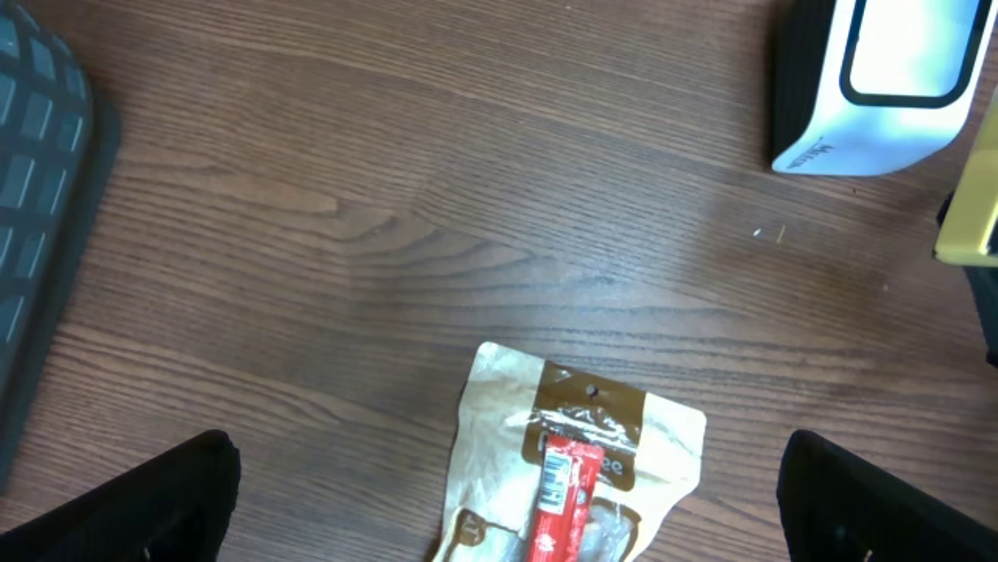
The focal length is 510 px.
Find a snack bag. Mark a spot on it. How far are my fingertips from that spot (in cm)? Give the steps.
Where the fingertips would meet: pixel (497, 462), depth ≈ 9.5 cm
Snack bag: pixel (541, 411), depth ≈ 31.3 cm
Forward = object depth - fingertip depth = 31.3 - 9.5 = 21.8 cm
Right of the fingertips ≈ 2.5 cm
Down from the fingertips ≈ 4.6 cm
Total distance = √(forward² + right² + down²) = √(21.8² + 2.5² + 4.6²) = 22.4 cm
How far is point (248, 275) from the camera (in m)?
0.329
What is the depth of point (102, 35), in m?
0.335
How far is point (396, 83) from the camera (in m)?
0.336
